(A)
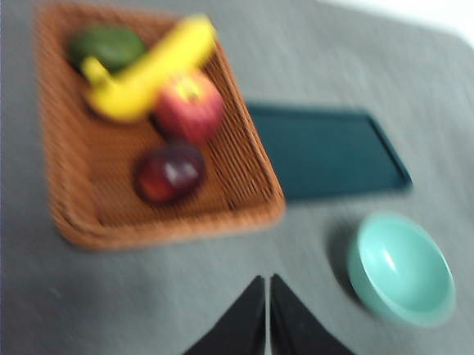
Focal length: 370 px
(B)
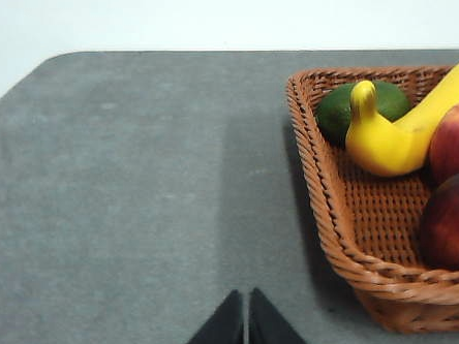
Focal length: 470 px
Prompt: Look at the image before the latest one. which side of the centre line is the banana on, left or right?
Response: left

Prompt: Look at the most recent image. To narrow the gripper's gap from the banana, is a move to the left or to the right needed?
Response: right

